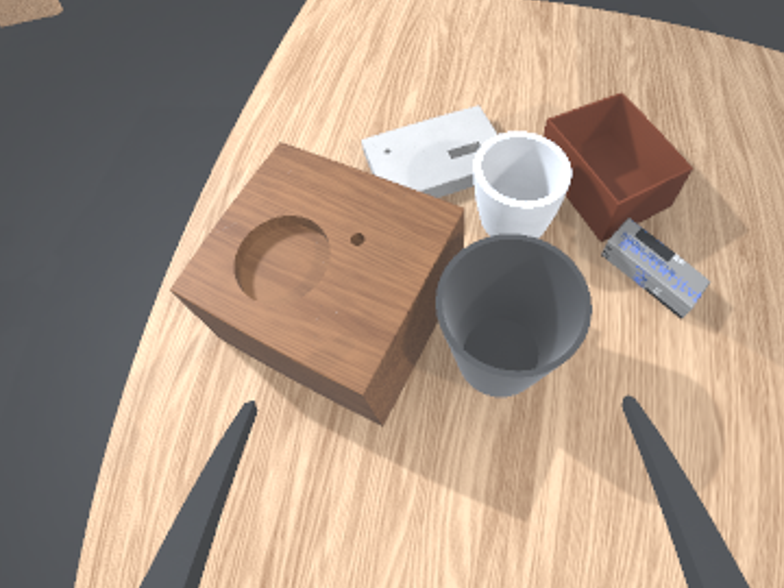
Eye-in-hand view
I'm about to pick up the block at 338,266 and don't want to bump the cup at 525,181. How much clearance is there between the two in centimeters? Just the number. 2.6
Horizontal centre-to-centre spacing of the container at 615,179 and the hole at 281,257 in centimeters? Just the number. 21.8
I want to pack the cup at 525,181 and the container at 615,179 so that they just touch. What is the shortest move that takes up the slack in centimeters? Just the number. 1.2
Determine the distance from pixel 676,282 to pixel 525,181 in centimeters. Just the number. 11.7
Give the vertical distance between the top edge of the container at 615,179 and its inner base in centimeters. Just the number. 4.1
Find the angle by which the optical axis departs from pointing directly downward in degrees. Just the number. 26
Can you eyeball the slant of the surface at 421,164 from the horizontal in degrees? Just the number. 0
